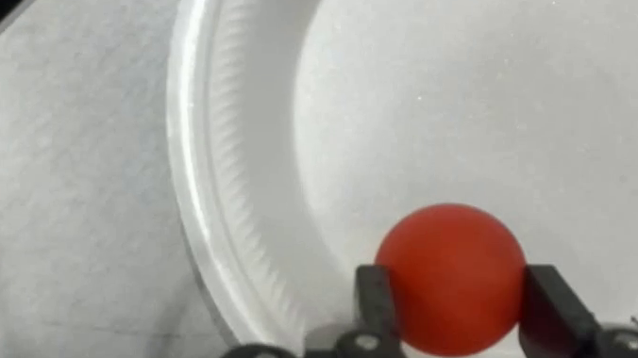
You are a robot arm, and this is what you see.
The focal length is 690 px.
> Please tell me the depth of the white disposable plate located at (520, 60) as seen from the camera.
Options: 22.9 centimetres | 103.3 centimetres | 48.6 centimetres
22.9 centimetres
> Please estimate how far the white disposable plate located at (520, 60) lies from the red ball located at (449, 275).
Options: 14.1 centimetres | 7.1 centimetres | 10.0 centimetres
10.0 centimetres
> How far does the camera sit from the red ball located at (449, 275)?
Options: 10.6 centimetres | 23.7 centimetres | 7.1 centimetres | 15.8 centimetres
15.8 centimetres
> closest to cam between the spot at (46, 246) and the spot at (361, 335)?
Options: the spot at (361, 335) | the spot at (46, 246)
the spot at (361, 335)
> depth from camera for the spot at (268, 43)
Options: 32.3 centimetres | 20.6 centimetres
20.6 centimetres
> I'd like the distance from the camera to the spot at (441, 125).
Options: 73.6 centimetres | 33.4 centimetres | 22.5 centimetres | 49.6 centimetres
22.5 centimetres
